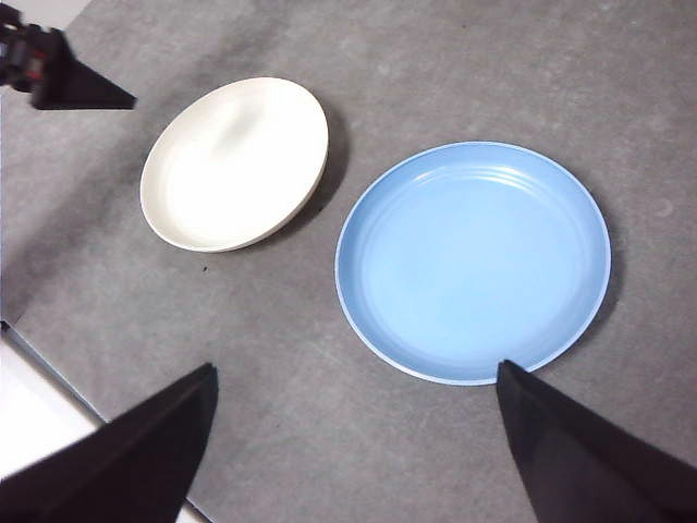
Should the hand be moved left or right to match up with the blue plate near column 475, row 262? right
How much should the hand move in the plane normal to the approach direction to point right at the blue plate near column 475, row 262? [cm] 9.2 cm right, 6.8 cm down.
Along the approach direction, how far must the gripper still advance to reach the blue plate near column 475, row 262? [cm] 25.2 cm forward.
